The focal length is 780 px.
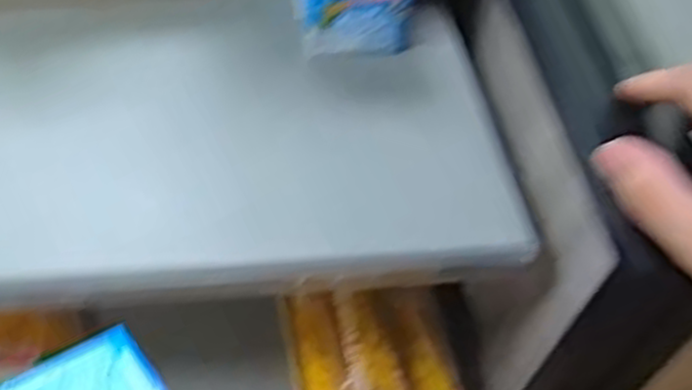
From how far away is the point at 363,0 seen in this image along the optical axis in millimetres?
551

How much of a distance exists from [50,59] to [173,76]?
0.363 feet

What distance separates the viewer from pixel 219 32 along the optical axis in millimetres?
631

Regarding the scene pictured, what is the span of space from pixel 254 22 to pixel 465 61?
161mm

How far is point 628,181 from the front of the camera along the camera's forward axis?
36.8cm

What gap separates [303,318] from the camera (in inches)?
24.13

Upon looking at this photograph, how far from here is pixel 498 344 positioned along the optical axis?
0.635m

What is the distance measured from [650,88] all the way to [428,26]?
0.231 metres

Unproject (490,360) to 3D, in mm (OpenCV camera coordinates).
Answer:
(105, 129, 639)

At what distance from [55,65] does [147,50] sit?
84 mm

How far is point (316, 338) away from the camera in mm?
597

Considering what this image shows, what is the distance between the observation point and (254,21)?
0.623 meters

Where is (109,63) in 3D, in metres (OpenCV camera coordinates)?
(-0.200, -0.113, 0.644)

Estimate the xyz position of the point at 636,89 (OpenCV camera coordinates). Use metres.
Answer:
(0.126, -0.046, 0.406)

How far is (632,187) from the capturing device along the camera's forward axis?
0.365 meters

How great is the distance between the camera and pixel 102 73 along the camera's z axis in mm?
645
